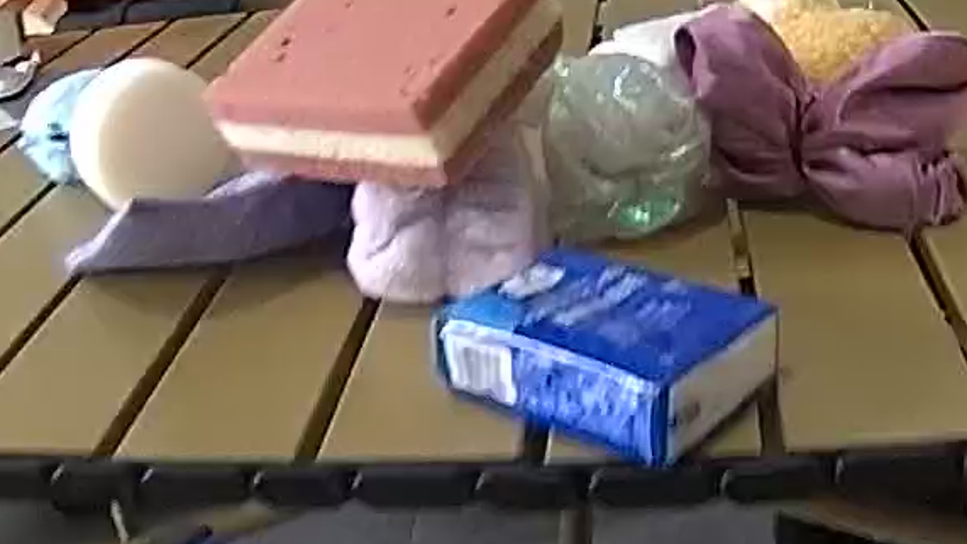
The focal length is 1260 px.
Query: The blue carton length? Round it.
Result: about 0.09 m
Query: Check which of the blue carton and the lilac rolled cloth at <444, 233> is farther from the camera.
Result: the lilac rolled cloth
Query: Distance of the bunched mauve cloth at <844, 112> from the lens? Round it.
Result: about 0.42 m
